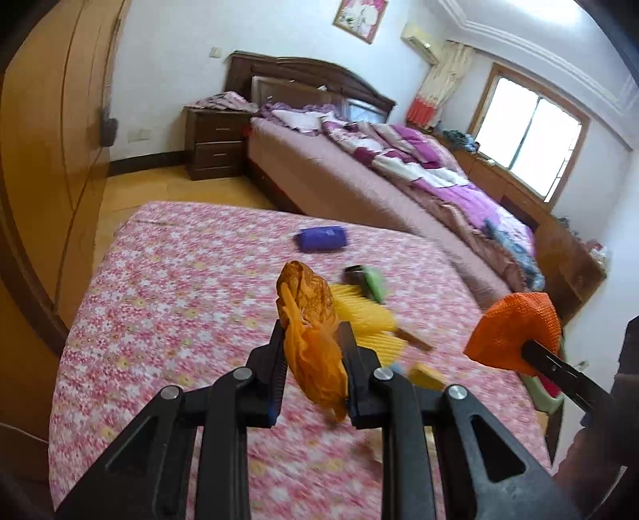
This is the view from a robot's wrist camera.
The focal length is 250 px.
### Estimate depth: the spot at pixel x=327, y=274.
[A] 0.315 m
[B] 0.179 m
A

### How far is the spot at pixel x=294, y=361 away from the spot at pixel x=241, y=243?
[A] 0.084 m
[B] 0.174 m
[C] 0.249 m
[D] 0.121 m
C

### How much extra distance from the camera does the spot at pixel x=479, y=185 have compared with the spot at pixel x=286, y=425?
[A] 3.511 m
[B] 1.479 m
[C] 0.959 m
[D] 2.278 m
D

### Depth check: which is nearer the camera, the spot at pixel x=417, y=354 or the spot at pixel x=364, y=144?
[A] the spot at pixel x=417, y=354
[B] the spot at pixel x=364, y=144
A

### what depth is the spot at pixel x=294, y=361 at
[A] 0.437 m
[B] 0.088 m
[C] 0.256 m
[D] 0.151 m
B

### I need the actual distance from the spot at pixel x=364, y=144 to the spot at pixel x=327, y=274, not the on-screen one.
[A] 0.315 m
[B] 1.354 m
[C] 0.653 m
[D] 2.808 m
B

